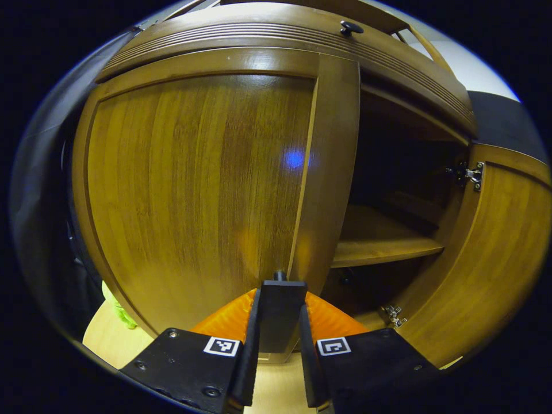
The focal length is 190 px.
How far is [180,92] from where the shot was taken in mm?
92

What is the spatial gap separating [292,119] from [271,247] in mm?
107

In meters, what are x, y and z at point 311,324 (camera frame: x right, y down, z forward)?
(0.021, 0.079, 0.086)

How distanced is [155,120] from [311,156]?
118 millimetres

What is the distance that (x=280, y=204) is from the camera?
13.0 centimetres

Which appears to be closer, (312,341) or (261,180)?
(312,341)

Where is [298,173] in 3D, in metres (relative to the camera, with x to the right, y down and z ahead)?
(0.015, -0.026, 0.123)

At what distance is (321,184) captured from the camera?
0.123m

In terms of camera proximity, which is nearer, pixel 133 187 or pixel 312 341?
pixel 312 341

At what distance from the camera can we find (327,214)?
129 millimetres

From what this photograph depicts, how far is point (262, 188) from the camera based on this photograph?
12.5cm

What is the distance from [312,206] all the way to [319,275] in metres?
0.071

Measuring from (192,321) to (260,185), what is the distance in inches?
8.33

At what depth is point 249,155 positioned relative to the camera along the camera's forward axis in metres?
0.115

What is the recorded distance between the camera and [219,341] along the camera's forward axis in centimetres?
6.2

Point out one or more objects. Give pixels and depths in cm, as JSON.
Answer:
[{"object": "black handle", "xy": [280, 313], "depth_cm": 11.7}]

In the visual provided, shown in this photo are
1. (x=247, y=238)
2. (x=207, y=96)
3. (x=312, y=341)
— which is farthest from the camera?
(x=247, y=238)

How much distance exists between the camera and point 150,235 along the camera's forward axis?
0.437ft
